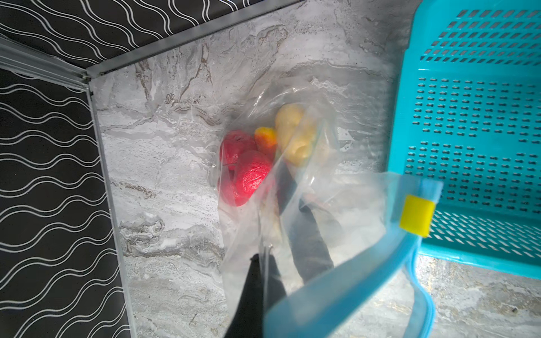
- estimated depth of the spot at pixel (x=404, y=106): 203 millimeters.
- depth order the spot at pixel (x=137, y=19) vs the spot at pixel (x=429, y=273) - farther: The spot at pixel (x=137, y=19).
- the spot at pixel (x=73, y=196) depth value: 384 millimeters.
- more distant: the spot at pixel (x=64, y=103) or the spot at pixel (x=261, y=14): The spot at pixel (x=64, y=103).
